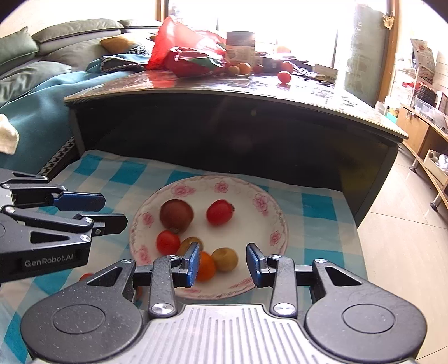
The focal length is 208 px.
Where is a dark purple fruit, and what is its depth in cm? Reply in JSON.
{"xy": [176, 214], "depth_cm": 23.4}
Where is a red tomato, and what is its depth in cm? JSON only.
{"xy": [284, 77], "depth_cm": 35.4}
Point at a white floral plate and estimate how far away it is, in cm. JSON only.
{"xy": [266, 221], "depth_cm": 25.3}
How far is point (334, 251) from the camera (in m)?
0.24
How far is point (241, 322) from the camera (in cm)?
5.1
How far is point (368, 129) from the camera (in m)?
0.23
